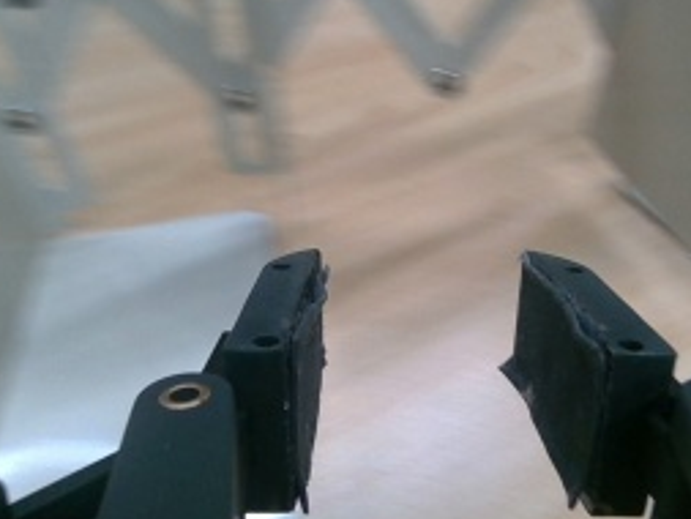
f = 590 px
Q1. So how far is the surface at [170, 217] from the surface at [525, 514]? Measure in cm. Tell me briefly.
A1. Somewhere around 17.0 cm.

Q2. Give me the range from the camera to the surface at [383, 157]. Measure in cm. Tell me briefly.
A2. Around 26.7 cm.

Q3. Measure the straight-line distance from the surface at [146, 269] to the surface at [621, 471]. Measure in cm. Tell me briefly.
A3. ~18.4 cm

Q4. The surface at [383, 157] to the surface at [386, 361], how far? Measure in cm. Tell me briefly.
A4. Roughly 11.2 cm in a straight line.

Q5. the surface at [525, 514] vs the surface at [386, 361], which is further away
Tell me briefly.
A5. I'd go with the surface at [386, 361].

